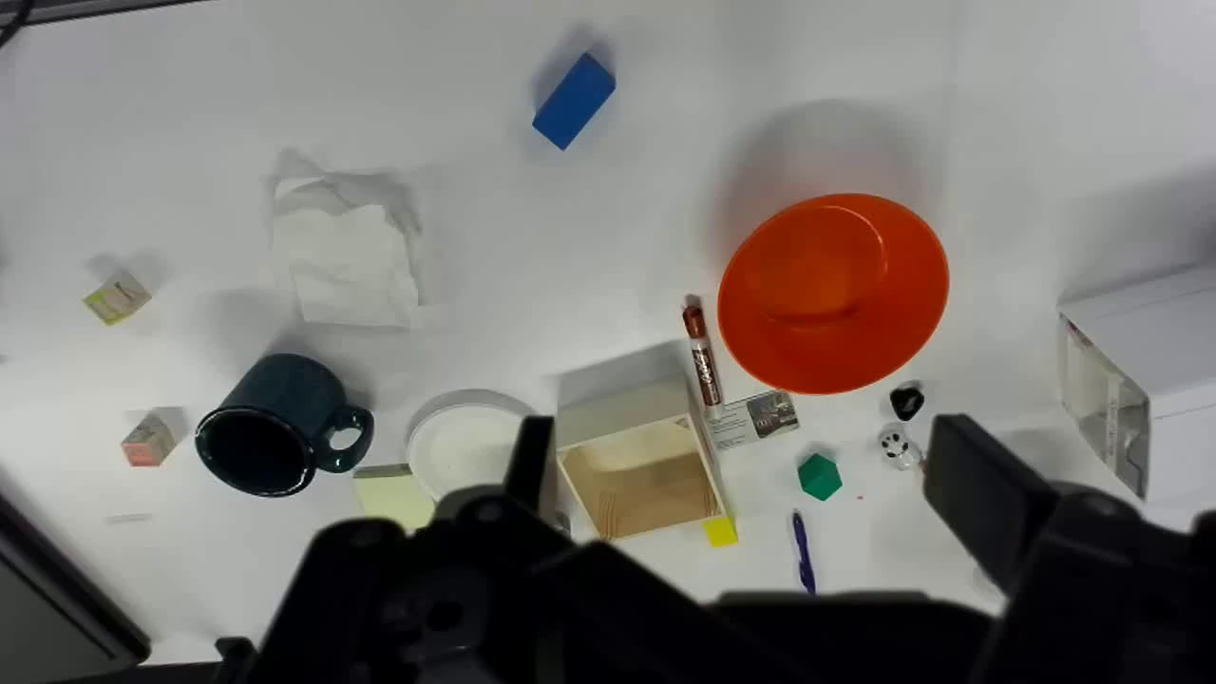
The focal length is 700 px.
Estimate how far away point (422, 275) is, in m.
0.607
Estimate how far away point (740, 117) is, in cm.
52.2
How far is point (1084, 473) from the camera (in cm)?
71.0
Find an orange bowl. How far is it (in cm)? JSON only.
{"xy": [835, 294], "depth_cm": 59.5}
